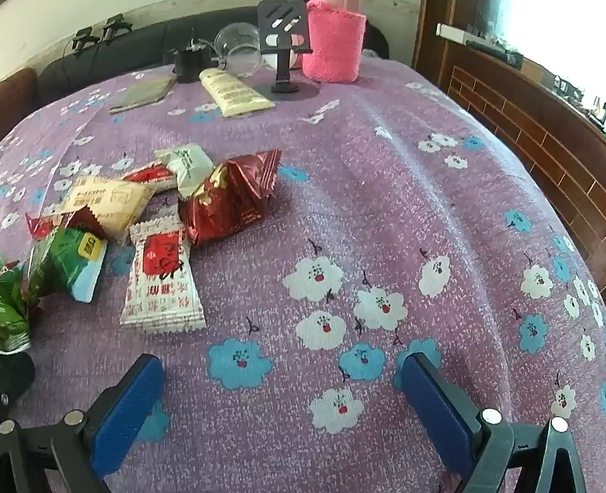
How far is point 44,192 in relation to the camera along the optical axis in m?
0.174

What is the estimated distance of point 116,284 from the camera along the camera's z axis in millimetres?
122

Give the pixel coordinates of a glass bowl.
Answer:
(237, 48)

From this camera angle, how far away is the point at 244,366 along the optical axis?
102 mm

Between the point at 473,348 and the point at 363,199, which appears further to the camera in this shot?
the point at 363,199

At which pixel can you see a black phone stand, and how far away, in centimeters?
[283,39], 25.4 centimeters

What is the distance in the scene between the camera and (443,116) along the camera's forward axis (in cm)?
25.9

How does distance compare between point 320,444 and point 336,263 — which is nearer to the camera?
point 320,444

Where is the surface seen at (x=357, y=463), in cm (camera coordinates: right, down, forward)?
(2.1, 7.6, 7.8)

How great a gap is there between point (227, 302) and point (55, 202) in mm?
183

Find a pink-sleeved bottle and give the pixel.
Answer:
(334, 29)

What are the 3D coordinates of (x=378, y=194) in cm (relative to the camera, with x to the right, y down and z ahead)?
(4.6, -3.2, 16.7)

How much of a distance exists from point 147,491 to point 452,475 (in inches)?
4.62

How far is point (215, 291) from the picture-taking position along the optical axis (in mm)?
123

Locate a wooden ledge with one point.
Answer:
[540, 117]

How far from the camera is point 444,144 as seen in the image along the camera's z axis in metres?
0.215

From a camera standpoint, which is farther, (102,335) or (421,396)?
(102,335)

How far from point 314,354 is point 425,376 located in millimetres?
44

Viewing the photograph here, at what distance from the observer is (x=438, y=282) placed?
125 mm

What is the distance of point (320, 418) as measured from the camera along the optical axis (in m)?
0.090

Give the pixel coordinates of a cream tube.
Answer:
(232, 92)

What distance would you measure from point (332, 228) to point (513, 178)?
0.180 meters

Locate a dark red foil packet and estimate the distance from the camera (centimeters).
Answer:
[230,196], 13.3 centimeters
